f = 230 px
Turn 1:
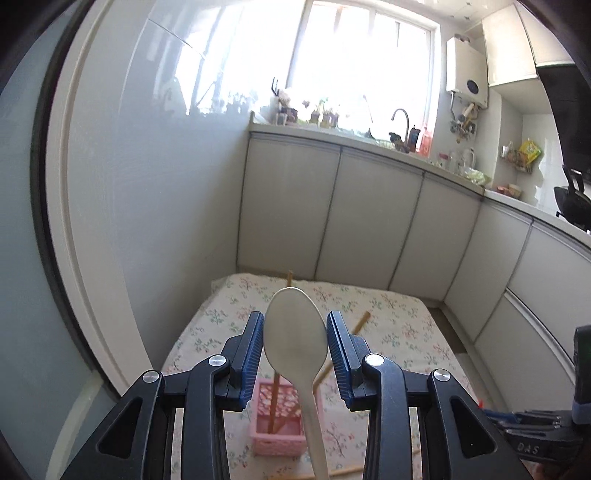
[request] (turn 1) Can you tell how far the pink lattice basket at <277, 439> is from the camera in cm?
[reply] 17.5 cm
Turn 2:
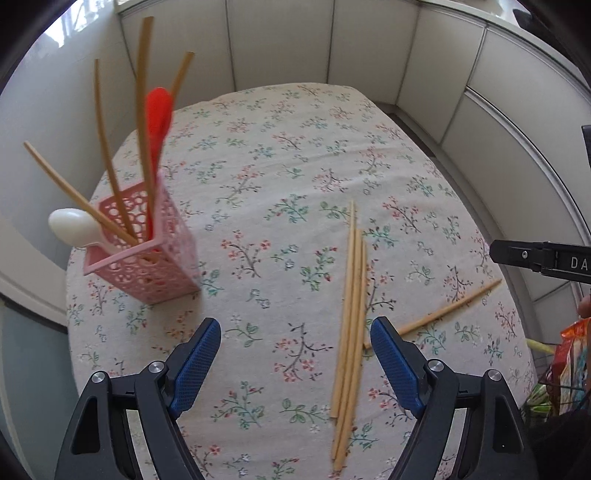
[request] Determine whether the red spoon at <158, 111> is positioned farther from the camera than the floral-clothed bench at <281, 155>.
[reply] no
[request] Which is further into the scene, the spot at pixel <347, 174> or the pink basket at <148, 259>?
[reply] the spot at pixel <347, 174>
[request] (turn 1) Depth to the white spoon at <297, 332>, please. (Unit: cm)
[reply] 11.7 cm
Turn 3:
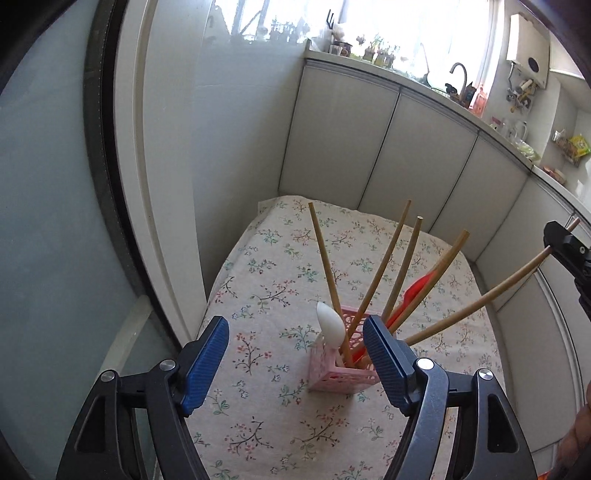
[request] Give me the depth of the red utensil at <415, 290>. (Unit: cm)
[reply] 21.6 cm
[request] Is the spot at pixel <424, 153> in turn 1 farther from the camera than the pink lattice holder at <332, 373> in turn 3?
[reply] yes
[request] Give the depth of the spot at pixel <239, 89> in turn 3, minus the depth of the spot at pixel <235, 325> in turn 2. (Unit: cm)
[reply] 17.7 cm
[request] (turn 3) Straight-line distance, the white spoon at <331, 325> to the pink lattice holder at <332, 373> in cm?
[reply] 5.2 cm
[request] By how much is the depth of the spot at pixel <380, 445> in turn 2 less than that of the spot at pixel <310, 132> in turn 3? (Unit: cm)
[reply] 72.4 cm
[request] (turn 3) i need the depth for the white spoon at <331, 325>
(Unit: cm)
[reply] 19.1 cm
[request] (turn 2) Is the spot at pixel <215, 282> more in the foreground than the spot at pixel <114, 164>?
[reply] yes
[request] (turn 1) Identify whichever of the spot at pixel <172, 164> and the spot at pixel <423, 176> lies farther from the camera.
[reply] the spot at pixel <423, 176>
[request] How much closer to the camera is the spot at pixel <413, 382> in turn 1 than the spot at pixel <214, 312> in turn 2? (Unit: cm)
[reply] 14.4 cm
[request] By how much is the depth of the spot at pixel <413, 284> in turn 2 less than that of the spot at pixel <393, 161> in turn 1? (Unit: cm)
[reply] 65.1 cm
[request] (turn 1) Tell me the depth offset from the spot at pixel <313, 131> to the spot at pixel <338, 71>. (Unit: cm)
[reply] 38.3 cm
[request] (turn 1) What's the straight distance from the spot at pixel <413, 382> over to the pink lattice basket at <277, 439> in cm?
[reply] 18.4 cm
